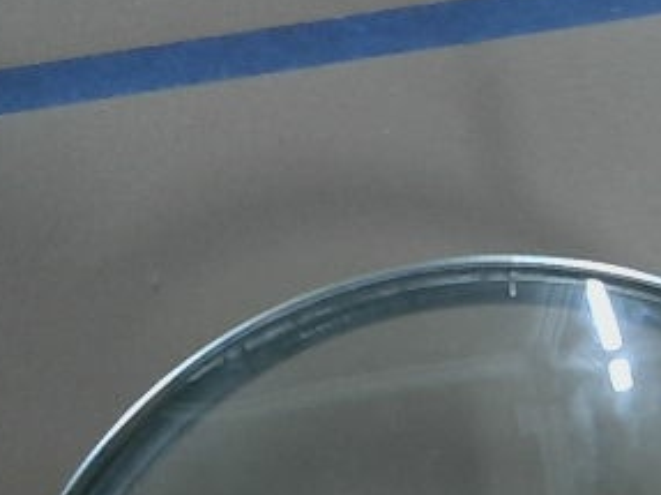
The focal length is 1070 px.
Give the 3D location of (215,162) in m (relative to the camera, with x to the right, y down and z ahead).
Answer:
(-0.025, -0.019, 0.238)

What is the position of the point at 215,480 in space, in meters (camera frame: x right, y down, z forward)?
(-0.024, 0.049, 0.229)

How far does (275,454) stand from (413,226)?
0.186ft

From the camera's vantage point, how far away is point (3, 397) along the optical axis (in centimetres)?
24.0

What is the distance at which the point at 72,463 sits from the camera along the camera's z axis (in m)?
0.237

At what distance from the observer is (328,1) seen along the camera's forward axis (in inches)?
9.35

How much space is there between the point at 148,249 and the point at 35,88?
4.4cm

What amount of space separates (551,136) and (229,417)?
9.1 centimetres

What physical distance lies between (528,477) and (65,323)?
105mm

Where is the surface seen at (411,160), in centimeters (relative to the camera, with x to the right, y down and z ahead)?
(1.8, -1.9, 23.2)

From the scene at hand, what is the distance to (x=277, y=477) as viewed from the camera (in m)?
0.227

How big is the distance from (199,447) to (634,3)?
134 mm

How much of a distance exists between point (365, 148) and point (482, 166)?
2.6 cm

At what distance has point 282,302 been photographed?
23.4 centimetres

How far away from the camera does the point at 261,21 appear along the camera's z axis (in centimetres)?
23.9

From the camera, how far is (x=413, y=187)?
0.232 meters

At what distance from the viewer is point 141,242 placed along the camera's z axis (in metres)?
0.239

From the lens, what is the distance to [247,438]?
22.8 cm
